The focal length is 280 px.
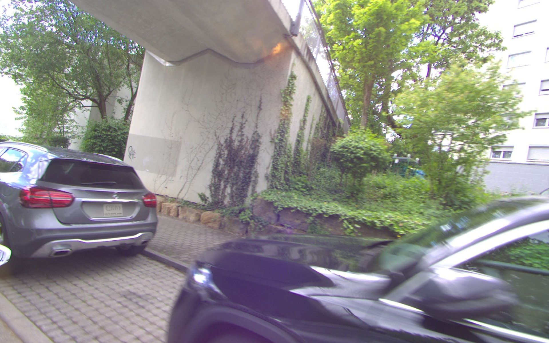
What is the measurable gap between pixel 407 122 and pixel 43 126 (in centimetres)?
1914

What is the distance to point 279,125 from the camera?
7.70 meters

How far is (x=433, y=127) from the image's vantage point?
6533 millimetres

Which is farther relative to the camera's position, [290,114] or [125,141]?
[125,141]

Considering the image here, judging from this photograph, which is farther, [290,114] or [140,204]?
[290,114]

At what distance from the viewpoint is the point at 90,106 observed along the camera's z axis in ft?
57.4

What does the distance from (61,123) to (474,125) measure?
18409 mm

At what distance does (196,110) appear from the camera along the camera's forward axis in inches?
348

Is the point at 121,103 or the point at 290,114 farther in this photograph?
the point at 121,103

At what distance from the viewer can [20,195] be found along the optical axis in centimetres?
301

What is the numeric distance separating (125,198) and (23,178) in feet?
3.42

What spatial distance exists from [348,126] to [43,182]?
1486 centimetres

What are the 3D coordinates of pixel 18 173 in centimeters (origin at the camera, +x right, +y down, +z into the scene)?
(-300, -7, 329)

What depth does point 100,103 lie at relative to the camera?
1474 centimetres

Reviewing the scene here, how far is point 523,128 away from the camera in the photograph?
555 cm

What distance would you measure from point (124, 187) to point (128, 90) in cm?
1675

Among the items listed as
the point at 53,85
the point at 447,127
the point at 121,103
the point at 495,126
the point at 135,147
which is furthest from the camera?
the point at 121,103

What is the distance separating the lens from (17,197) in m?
3.00

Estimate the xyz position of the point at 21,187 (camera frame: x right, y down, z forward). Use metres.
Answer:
(-2.72, 0.08, 3.03)

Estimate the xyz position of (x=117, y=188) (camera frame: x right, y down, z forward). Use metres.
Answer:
(-2.02, 0.12, 3.60)

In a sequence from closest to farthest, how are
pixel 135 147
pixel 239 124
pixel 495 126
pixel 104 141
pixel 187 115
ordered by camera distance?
pixel 495 126 → pixel 239 124 → pixel 187 115 → pixel 135 147 → pixel 104 141

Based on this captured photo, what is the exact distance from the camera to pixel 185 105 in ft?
29.7

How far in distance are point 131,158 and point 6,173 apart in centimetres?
670
